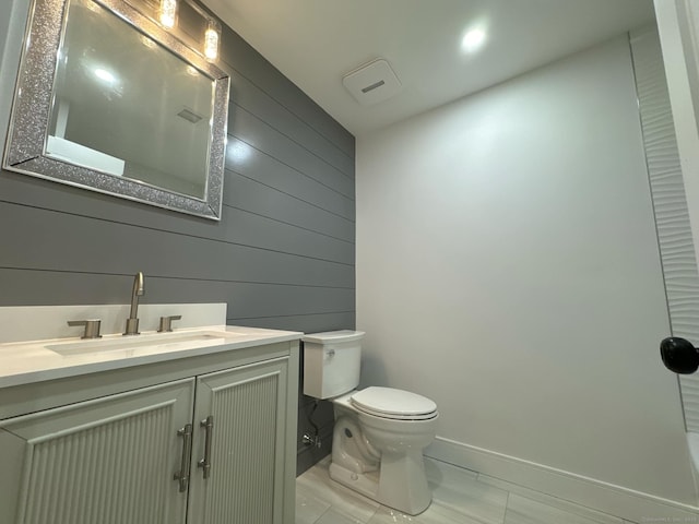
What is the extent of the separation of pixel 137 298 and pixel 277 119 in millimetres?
1231

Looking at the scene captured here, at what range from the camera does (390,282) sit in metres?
2.09

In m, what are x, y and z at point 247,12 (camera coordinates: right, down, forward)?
(-0.49, -1.20, 1.38)

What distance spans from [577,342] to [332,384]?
1.29 metres

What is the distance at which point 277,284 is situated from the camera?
1.60 m

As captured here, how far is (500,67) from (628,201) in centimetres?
101

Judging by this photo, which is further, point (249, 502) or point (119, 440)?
point (249, 502)

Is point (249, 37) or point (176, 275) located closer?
point (176, 275)

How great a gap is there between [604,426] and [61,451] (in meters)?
2.00

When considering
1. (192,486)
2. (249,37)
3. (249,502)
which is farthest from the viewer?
(249,37)

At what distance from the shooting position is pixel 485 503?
1398 mm

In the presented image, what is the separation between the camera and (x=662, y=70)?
4.52ft

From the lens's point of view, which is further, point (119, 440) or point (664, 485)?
point (664, 485)

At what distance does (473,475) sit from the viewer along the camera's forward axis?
1.62 meters

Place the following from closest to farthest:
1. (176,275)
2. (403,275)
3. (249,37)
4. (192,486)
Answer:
(192,486)
(176,275)
(249,37)
(403,275)

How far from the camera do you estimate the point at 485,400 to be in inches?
65.9

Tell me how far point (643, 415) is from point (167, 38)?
8.76 feet

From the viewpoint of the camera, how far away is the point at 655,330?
1311mm

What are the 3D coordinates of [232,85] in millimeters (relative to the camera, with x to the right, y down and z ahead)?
(-597, -897, 1464)

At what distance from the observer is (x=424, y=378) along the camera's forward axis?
1.88 metres

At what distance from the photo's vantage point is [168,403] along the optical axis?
715 mm

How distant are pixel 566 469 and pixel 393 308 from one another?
121 cm

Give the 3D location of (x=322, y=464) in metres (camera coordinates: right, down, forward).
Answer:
(-0.16, 1.21, 1.72)
